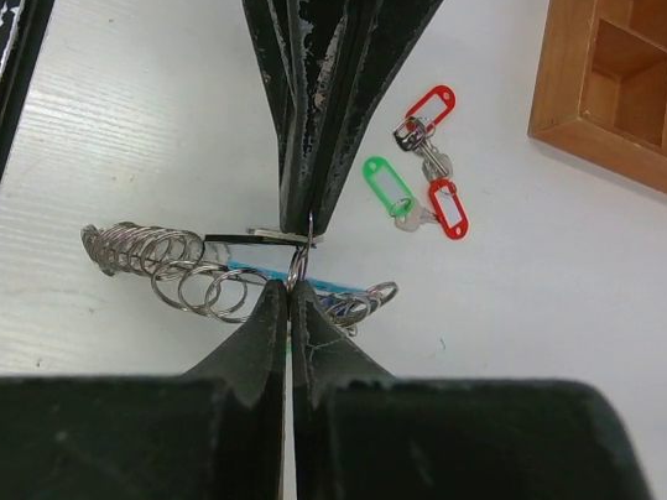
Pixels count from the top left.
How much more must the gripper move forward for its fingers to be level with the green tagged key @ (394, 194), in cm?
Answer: 16.0 cm
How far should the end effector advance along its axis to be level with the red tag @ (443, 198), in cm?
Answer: 16.5 cm
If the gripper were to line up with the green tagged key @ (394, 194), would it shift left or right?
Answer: right
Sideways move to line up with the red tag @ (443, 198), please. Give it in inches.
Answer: 4.4 in to the right
